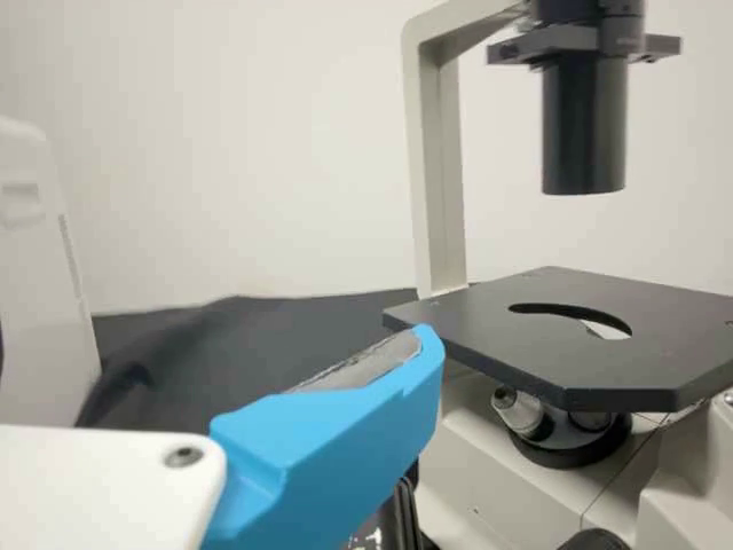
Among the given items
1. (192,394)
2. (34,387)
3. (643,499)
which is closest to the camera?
(643,499)

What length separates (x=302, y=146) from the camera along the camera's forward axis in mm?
1010

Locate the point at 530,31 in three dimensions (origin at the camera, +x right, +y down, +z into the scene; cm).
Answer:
(7.6, -11.3, 23.6)

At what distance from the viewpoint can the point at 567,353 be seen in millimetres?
251

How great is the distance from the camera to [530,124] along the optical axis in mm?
948

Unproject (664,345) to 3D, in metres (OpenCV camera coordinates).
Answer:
(0.147, 0.035, 0.249)

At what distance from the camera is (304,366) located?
73.5cm

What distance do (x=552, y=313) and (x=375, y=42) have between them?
0.777 metres

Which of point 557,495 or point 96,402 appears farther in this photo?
point 96,402

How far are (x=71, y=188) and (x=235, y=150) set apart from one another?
36.8 cm

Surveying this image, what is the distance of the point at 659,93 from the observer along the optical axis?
89.8 centimetres

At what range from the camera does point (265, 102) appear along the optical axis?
99.2 cm

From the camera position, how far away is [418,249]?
40.6 centimetres

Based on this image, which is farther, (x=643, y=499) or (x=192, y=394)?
(x=192, y=394)

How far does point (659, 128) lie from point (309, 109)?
0.649 meters

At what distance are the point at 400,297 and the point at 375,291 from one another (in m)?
0.080

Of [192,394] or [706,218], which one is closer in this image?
[192,394]

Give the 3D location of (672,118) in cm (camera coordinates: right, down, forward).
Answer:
(54.7, -27.8, 90.5)

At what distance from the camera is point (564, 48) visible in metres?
0.237

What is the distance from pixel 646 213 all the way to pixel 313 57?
70.1 centimetres

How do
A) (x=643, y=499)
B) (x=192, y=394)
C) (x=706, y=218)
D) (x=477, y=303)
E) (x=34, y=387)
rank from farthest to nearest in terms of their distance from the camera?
(x=706, y=218), (x=192, y=394), (x=34, y=387), (x=477, y=303), (x=643, y=499)

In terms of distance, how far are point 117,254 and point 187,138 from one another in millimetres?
310

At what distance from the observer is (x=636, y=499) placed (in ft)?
0.844
